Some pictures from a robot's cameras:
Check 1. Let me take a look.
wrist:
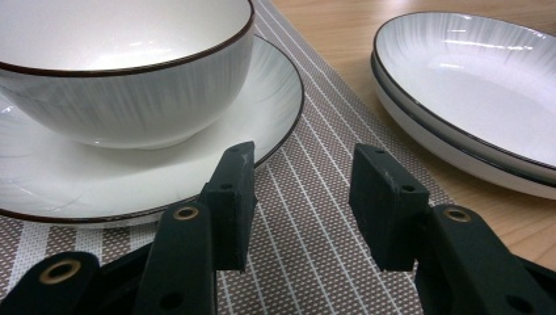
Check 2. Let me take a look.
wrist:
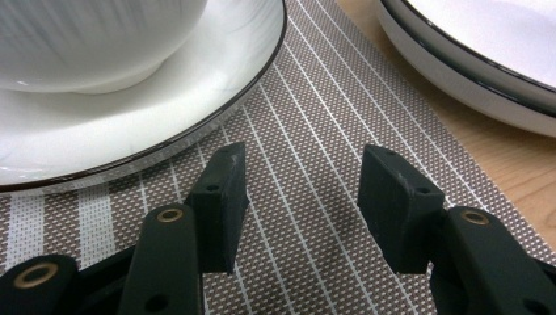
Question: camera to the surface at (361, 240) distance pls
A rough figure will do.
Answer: 11 cm from the camera.

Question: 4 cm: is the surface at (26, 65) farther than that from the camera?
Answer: Yep.

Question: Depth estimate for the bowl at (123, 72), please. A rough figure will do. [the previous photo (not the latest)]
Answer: The camera is 9 cm from the bowl at (123, 72).

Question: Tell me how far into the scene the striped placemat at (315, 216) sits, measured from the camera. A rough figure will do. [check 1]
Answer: Its depth is about 14 cm.

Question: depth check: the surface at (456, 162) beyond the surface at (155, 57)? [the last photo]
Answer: Yep.

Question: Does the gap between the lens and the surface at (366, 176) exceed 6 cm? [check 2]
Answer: Yep.

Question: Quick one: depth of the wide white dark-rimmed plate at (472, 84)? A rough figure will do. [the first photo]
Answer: Close to 22 cm.

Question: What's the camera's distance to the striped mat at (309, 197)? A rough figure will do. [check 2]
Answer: 11 cm from the camera.

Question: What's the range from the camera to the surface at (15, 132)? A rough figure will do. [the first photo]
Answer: About 15 cm from the camera.

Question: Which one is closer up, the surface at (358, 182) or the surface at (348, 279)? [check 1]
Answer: The surface at (358, 182) is in front.

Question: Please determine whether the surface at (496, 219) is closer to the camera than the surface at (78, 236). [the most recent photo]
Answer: Yep.

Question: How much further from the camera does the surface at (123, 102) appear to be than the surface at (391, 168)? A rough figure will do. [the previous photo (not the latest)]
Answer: 2 cm.

